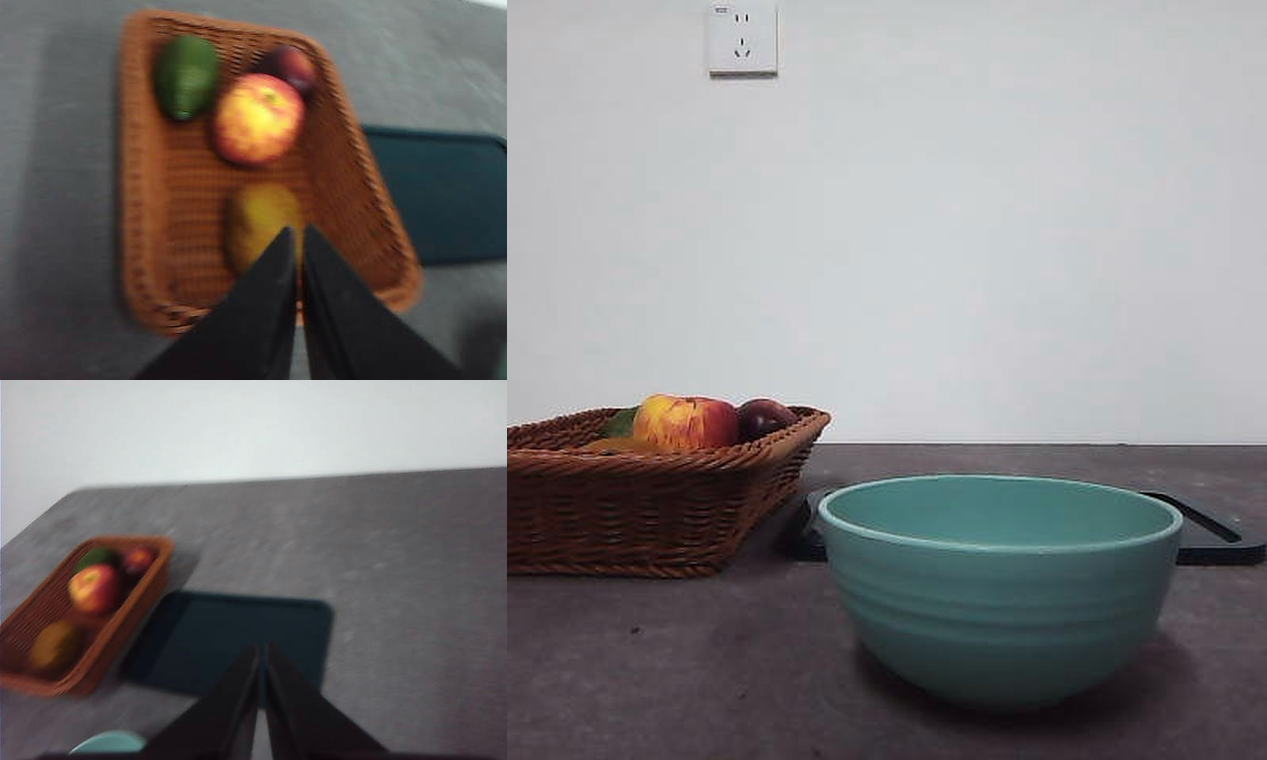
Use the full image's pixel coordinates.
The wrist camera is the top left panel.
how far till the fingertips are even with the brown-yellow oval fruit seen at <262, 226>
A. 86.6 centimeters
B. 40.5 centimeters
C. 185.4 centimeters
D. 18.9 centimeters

D

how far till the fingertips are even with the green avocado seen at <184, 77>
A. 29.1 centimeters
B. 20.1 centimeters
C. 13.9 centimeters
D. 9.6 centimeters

A

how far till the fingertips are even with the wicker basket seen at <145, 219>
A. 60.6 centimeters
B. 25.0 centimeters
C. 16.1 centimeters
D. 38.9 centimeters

C

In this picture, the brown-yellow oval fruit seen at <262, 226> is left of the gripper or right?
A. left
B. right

A

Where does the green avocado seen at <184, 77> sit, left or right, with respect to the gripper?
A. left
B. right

A

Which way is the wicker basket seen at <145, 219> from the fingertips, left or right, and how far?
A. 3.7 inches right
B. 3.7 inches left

B

